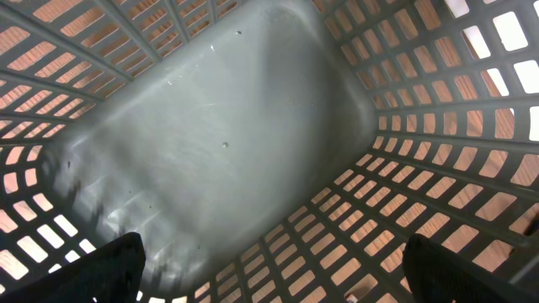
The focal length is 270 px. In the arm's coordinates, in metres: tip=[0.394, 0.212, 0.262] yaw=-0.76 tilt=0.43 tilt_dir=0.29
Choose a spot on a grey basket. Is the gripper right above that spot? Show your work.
Grey basket: at (439, 182)
Going straight down, the gripper lands at: (225, 161)
Error right in the image: about 0.185 m
Error up in the image: about -0.006 m
Image right, in the arm's axes = (cos(yaw), sin(yaw)) = (cos(-0.76), sin(-0.76)) = (0.725, -0.689)
Image up, in the arm's axes = (-sin(yaw), cos(yaw)) = (0.689, 0.725)
Move = error right * image right + error up * image up = 0.185 * (0.725, -0.689) + (-0.006) * (0.689, 0.725) = (0.130, -0.132) m
New position = tip + move = (0.394, 0.212) + (0.130, -0.132) = (0.524, 0.080) m
Distance to move = sqrt(0.130^2 + (-0.132)^2) = 0.185 m
Lined up (within 0.02 m)? 0.185 >= 0.02, so no
